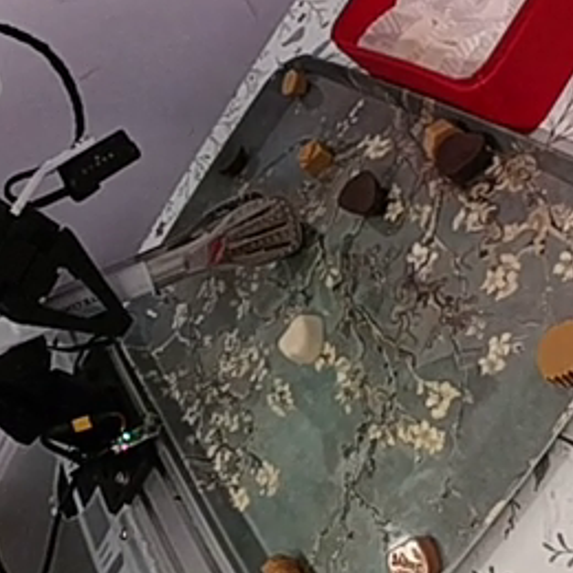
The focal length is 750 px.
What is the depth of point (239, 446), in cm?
50.9
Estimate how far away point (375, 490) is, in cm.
40.5
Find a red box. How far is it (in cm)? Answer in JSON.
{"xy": [536, 56], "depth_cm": 40.8}
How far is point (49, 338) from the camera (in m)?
0.750
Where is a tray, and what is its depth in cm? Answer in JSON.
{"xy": [419, 422], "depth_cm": 40.3}
